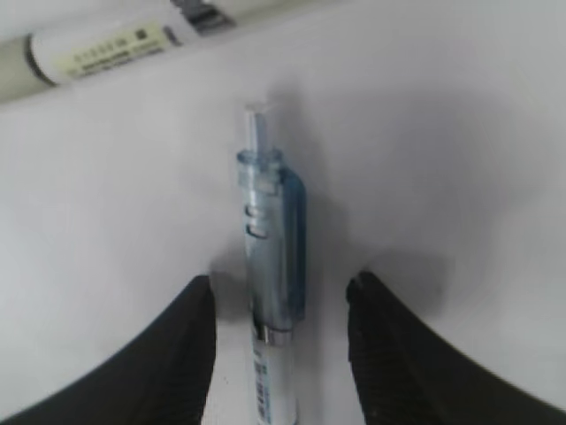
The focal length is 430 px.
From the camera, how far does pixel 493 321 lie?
0.392 feet

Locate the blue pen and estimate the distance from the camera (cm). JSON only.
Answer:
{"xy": [270, 292], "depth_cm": 10.9}

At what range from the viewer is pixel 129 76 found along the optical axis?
0.329 feet

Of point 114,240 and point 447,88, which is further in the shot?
point 114,240

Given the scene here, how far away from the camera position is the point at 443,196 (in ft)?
0.348

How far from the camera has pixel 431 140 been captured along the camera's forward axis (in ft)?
0.332

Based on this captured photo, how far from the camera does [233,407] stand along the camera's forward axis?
14.1cm

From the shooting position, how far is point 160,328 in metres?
0.088

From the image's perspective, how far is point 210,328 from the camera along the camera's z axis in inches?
4.19

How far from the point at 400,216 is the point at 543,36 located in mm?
49

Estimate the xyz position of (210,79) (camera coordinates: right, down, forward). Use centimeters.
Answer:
(-1.7, -2.7, 9.9)

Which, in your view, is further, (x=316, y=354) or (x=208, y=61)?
(x=316, y=354)

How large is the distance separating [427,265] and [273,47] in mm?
67

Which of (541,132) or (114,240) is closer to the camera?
(541,132)

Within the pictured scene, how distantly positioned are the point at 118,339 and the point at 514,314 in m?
0.114

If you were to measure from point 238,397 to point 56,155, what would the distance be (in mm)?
90

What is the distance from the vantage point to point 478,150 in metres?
0.101

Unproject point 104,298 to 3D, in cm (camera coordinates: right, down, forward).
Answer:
(-5.2, 3.0, 12.7)
